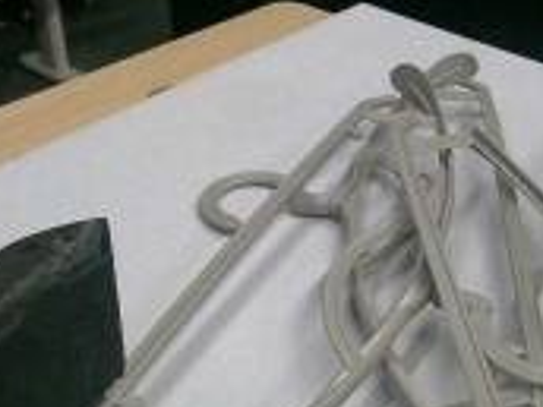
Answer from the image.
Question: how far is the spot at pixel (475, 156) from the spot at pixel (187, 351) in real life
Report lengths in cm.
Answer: 25.7

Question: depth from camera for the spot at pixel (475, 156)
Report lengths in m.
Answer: 0.482

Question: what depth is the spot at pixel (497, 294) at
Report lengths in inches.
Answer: 14.5

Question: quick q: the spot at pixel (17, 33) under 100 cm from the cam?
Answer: no

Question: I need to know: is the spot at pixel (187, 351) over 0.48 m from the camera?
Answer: no

